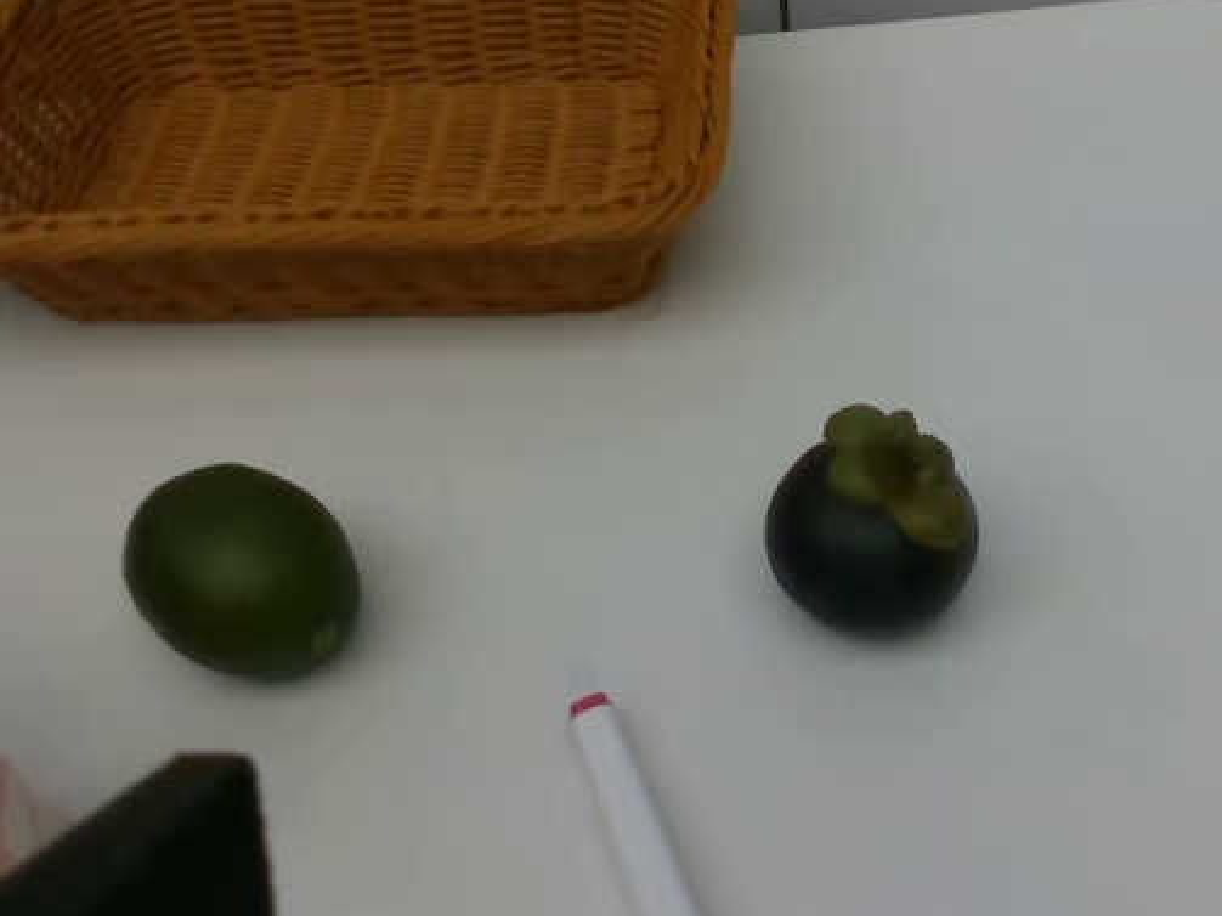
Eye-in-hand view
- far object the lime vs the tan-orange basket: tan-orange basket
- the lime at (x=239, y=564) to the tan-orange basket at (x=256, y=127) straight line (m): 0.284
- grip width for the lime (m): 0.067
